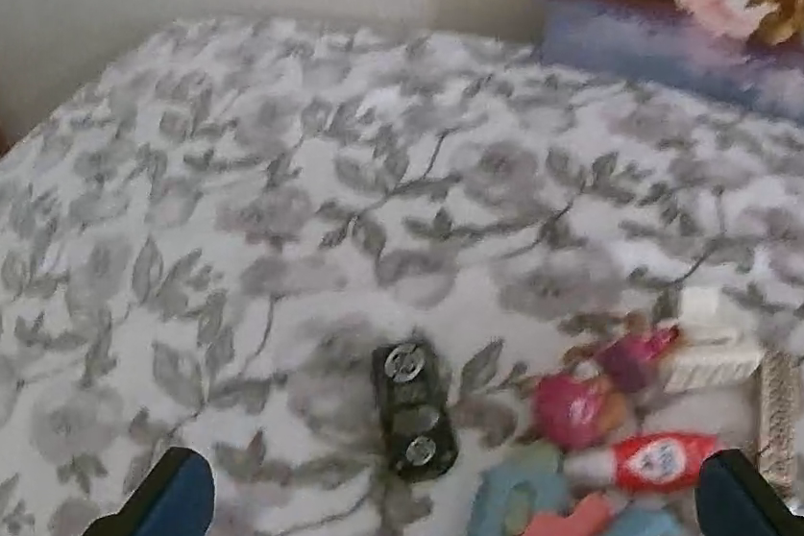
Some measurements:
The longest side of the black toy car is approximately 0.067m.
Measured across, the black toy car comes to 0.031m.
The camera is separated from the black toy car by 0.281m.
